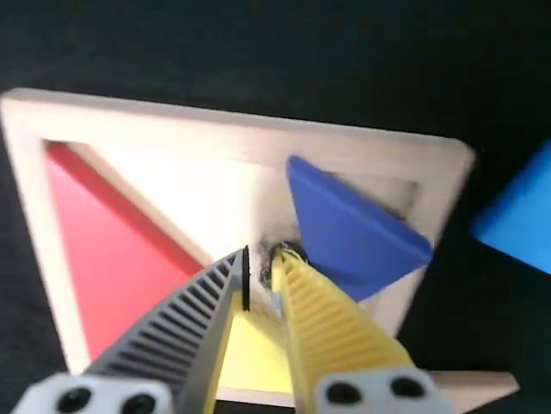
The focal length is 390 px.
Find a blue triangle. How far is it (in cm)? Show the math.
Position in the image: (356, 243)
Opposite edges: (316, 267), (366, 199)
Size in the image = sqrt((366 - 316)**2 + (267 - 199)**2) = 84 px
True size ~ 2.5 cm
Distance = focal length * true size / size in the image = 390 * 2.5 / 84 = 11.6 cm
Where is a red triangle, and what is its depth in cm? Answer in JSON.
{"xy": [126, 265], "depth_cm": 12.2}
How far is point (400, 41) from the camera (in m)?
0.089
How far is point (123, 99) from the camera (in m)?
0.100
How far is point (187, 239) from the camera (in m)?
0.123
